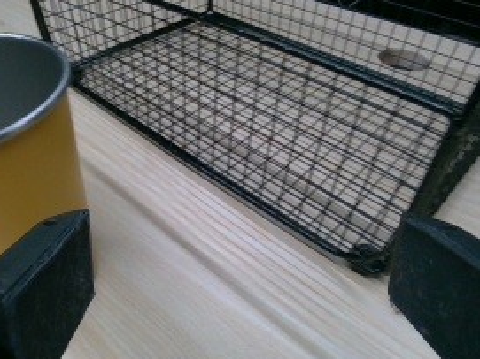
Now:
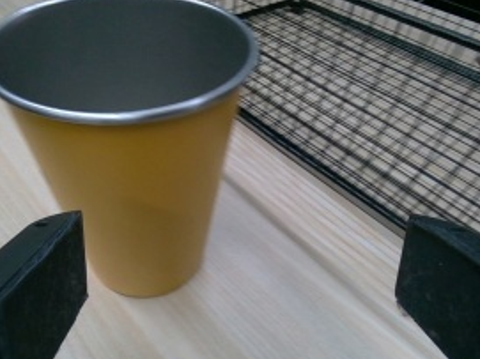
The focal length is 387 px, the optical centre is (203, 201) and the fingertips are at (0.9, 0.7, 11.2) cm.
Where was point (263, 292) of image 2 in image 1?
[153, 304]
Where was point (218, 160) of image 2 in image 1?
[72, 174]
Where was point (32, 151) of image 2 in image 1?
out of view
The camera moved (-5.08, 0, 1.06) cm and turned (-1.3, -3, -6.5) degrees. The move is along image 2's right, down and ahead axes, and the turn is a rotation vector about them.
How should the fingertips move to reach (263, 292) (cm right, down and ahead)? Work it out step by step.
Match in image 1: (153, 304)
Lens distortion: small
With the camera's turn undone = (153, 304) rotated by (1.3, 3, 6.5) degrees = (163, 289)
Disparity in x = 163 - 263 = -100 px
Pixels from centre = 163 - 203 = -40 px
Depth = (focal length * move right - pixels from centre * move ahead) / disparity = (387 * (-5.08) - (-40) * 1.06) / (-100) = (-1965.96 - (-42.4)) / (-100) = -1923.56 / (-100) = 19.2 cm
Right of the camera = (x - centre x) * depth / focal length = (263 - 203) * 19.2 / 387 = 3.0 cm
Down from the camera = (y - centre y) * depth / focal length = (292 - 201) * 19.2 / 387 = 4.5 cm
Offset = (right, down, depth) - fingertips = (3.0, 4.5, 19.2) - (0.9, 0.7, 11.2) = (2.1, 3.8, 8.0) cm
If I closed now, would that point be between the fingertips? no
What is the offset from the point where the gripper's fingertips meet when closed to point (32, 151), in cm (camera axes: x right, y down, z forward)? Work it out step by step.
Match in image 1: out of view, so can't triangulate
Depth ~ 12.0 cm
Right of the camera = (x - centre x) * depth / focal length = (32 - 203) * 12.0 / 387 = -5.3 cm
Down from the camera = (y - centre y) * depth / focal length = (151 - 201) * 12.0 / 387 = -1.6 cm
Offset = (right, down, depth) - fingertips = (-5.3, -1.6, 12.0) - (0.9, 0.7, 11.2) = (-6.2, -2.3, 0.8) cm
If I closed now, would that point be between the fingertips? no
